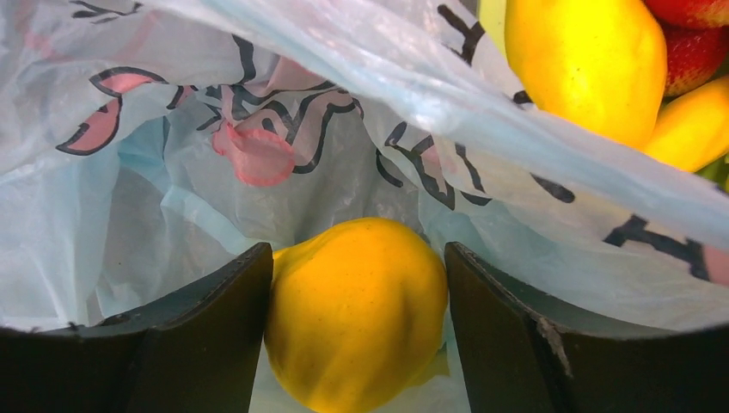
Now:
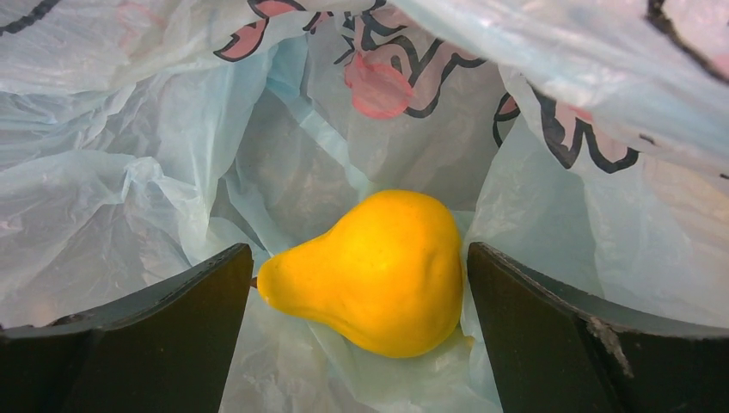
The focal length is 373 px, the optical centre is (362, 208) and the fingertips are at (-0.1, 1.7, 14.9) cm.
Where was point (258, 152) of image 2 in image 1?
[125, 246]
